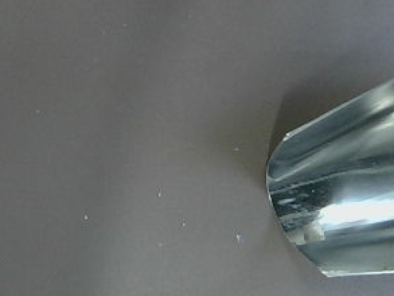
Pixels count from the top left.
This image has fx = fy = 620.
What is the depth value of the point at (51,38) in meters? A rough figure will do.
0.30m.
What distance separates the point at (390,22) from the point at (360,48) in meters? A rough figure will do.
0.02m.
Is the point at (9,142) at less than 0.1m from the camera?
No.
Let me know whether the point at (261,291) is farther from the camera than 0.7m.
No.
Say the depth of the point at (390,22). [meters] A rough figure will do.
0.30m.
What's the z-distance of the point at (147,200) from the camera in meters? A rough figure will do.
0.31m.
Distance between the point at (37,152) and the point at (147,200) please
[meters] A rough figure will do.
0.06m.
